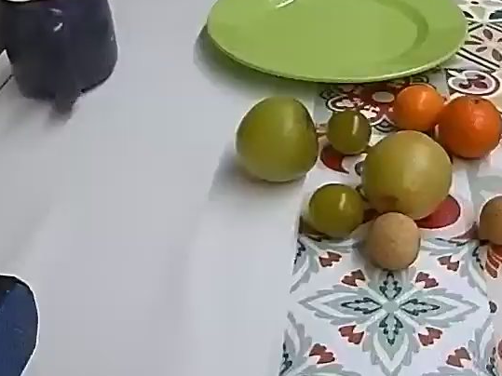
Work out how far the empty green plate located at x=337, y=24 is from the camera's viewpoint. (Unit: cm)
50.0 cm
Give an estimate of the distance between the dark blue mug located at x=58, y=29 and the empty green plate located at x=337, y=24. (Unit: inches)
9.5 in
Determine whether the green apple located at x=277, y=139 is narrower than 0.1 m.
yes
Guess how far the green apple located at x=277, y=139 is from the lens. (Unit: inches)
12.4 in
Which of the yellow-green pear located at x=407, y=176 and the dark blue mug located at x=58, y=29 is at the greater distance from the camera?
the dark blue mug
